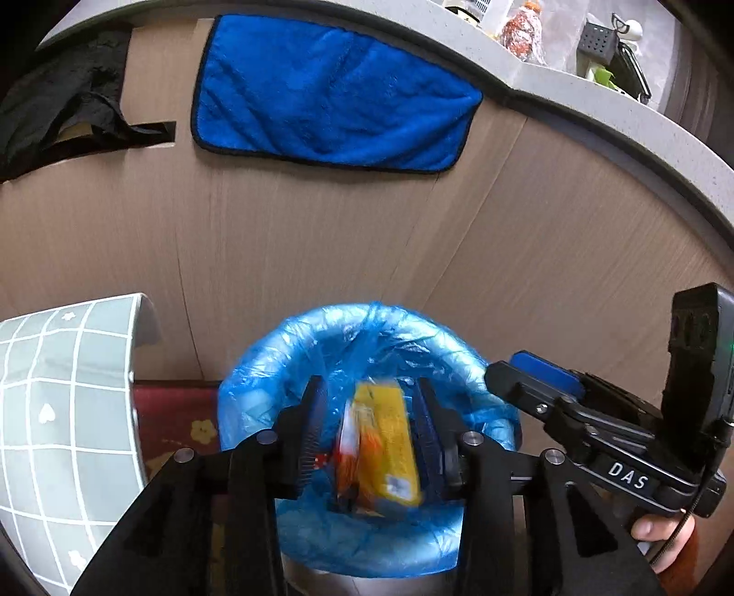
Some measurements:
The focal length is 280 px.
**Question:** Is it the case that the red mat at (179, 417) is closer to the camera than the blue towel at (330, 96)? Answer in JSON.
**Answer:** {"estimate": false}

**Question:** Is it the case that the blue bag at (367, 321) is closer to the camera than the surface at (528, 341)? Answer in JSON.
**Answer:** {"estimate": true}

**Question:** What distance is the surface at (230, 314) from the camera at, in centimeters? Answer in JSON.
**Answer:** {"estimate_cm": 44.3}

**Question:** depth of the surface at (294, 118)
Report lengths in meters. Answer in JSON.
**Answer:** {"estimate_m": 0.246}

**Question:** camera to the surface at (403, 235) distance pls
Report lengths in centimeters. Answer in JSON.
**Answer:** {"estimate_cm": 44.7}

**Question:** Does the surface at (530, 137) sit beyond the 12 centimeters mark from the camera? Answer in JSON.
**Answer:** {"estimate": true}

